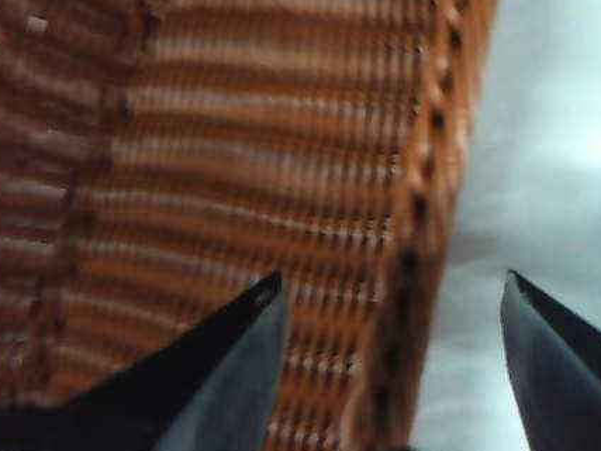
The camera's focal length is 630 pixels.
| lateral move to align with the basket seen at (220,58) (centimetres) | 6.9 left |
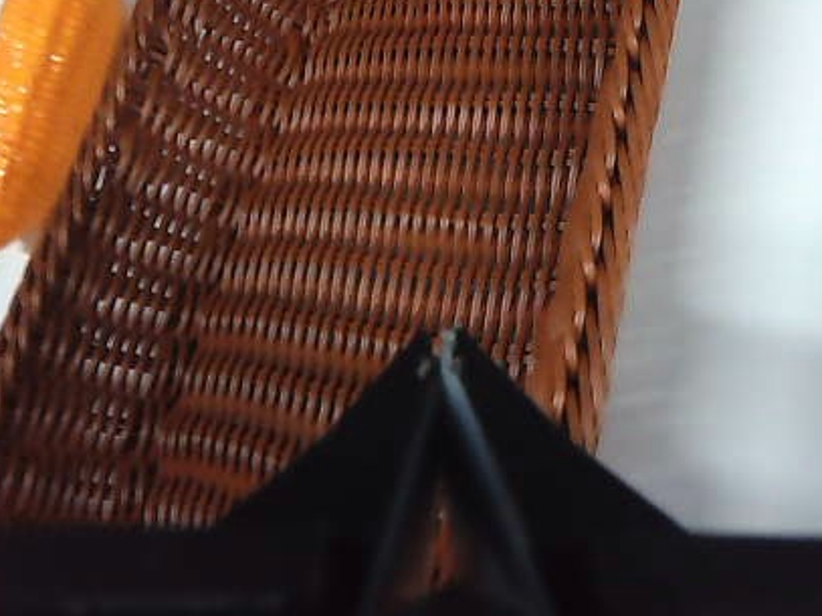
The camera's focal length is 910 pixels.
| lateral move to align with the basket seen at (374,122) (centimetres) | 2.5 left |
